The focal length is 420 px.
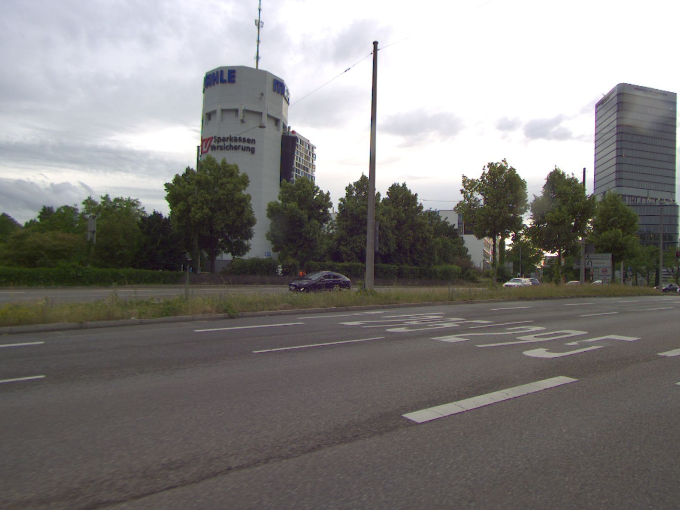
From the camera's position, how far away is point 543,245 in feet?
116

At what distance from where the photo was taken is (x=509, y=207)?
26.4 meters

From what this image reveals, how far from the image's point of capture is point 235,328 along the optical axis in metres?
10.5

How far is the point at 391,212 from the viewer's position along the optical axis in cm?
5857

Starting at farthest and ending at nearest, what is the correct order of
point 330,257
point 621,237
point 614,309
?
point 330,257, point 621,237, point 614,309

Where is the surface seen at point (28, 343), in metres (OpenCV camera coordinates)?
(-6.03, 1.64, 8.13)

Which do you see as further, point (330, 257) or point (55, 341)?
point (330, 257)

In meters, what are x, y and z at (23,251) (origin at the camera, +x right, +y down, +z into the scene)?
(-20.62, -0.18, 27.45)

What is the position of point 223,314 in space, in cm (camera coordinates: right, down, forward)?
(-365, 178, 1318)

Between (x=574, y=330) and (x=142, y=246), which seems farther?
(x=142, y=246)

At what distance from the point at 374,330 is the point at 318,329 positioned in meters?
1.36

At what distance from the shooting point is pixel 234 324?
11.1 m

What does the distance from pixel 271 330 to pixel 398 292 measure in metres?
10.1

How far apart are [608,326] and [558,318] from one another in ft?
8.35

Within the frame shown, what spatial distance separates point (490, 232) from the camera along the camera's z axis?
27.6m

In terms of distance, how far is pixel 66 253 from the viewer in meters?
29.3

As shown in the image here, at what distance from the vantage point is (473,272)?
6735 centimetres

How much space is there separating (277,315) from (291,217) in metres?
29.0

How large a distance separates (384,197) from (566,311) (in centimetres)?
4367

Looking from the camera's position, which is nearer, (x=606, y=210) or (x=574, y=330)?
(x=574, y=330)

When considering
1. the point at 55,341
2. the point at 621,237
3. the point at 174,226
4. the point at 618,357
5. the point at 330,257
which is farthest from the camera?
the point at 330,257

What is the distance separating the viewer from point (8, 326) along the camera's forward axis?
9850mm

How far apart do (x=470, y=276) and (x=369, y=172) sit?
5155cm
